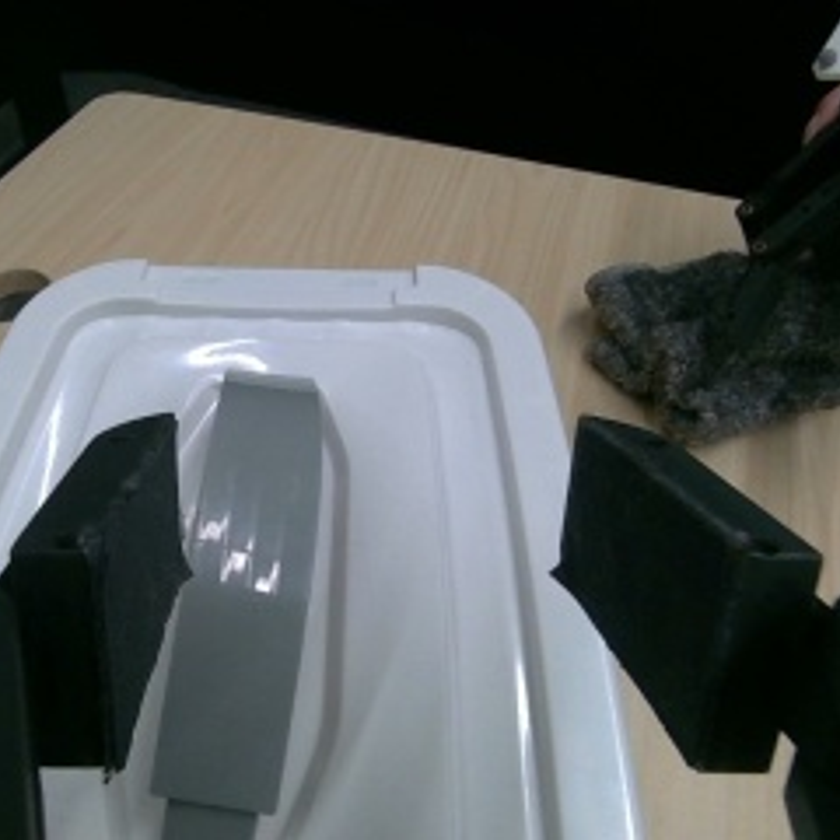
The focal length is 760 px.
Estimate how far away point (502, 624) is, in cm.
17.9
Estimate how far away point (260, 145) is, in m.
0.56
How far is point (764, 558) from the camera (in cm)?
6.8
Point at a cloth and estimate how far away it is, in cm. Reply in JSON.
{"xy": [817, 365], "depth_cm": 37.9}
